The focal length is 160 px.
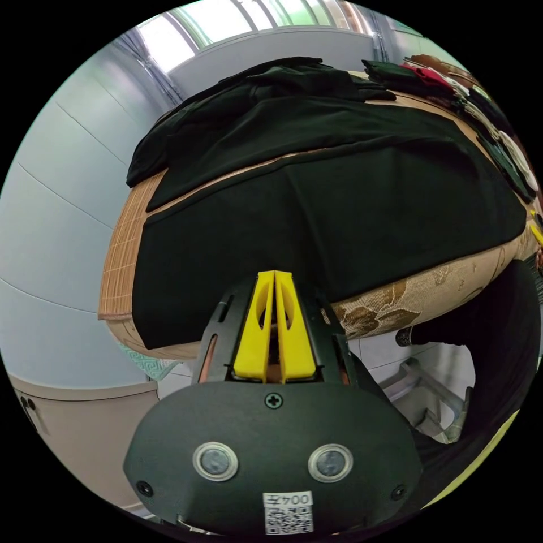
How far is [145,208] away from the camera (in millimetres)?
362

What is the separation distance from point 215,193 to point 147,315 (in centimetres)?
27.7

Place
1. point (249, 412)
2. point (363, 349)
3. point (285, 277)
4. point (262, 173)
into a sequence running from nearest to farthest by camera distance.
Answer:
point (249, 412) < point (285, 277) < point (262, 173) < point (363, 349)

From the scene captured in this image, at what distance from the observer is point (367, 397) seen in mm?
44

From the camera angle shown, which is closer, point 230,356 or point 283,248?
point 230,356

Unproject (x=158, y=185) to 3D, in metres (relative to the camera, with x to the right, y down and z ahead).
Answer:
(-0.374, -0.294, 0.383)

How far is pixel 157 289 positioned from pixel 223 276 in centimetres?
15.1

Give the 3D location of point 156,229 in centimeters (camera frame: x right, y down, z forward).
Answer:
(-27.4, -11.1, 30.2)

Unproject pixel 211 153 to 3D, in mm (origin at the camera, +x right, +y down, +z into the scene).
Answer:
(-174, -347, 345)

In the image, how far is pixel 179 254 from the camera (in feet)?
0.852

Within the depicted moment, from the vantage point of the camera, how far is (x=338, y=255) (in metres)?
0.190

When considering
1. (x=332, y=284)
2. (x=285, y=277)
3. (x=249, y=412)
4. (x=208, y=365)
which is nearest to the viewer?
(x=249, y=412)

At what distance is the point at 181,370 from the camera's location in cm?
93.4

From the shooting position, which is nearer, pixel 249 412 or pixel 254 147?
pixel 249 412

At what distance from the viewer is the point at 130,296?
0.266m

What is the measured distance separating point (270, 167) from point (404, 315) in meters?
0.342

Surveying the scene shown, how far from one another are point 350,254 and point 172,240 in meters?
0.315

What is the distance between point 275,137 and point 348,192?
0.801ft

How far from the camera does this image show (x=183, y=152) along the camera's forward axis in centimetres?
36.8

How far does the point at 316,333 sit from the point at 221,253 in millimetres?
200

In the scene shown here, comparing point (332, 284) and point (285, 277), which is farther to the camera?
point (332, 284)

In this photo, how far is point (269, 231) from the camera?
22.4cm

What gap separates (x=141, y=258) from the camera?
0.955 ft
